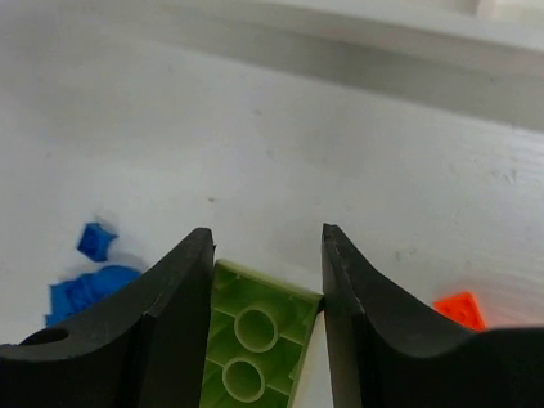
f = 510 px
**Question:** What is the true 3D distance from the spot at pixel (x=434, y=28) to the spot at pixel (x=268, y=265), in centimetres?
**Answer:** 13.2 cm

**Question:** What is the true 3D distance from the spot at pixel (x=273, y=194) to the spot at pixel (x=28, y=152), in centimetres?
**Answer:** 15.9 cm

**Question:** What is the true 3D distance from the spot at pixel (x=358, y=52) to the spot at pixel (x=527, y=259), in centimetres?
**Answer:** 11.3 cm

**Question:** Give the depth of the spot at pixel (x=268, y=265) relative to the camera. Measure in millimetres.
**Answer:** 241 mm

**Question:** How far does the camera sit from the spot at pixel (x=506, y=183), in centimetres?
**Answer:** 20.1 cm

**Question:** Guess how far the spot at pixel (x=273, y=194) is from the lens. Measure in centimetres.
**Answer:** 24.0 cm

